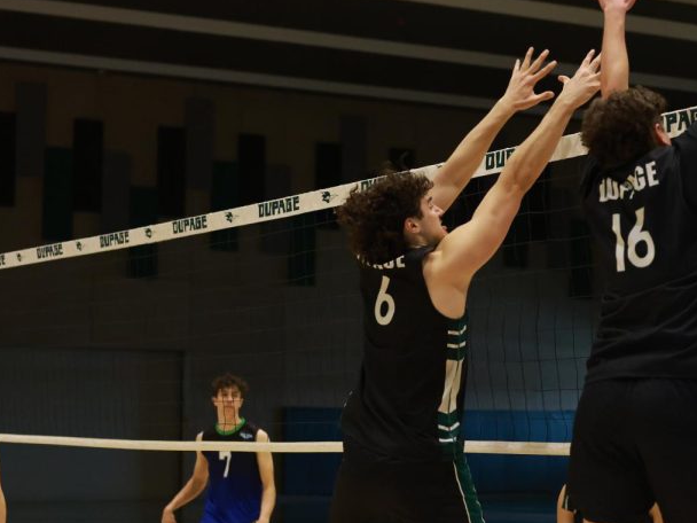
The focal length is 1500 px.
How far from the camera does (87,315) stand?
21.6 meters

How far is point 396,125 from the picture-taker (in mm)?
23496

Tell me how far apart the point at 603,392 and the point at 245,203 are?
62.2 feet

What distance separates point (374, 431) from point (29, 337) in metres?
17.3

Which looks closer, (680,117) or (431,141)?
(680,117)

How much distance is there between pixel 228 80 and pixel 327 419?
524cm

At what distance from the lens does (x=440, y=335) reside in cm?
445

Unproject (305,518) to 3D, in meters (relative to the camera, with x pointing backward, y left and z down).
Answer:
(-21.53, 0.62, 3.71)

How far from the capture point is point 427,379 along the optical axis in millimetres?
4453

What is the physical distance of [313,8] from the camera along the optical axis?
18.8m

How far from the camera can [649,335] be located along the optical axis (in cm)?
386

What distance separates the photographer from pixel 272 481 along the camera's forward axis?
869cm

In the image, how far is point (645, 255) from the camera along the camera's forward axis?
12.8 feet

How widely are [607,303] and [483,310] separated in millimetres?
18016

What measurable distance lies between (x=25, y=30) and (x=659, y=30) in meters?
8.25

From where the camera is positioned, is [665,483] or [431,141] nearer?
[665,483]

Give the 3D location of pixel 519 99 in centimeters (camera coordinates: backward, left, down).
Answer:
(-464, -53, -50)

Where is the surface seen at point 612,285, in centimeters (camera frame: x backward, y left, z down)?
(-404, -72, 6)

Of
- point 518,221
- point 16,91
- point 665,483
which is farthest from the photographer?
point 16,91

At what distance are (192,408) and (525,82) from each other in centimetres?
1823

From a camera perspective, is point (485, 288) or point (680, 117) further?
point (485, 288)

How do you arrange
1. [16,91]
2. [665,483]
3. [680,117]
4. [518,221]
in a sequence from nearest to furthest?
[665,483] → [680,117] → [518,221] → [16,91]

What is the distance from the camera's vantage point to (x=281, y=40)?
2005cm
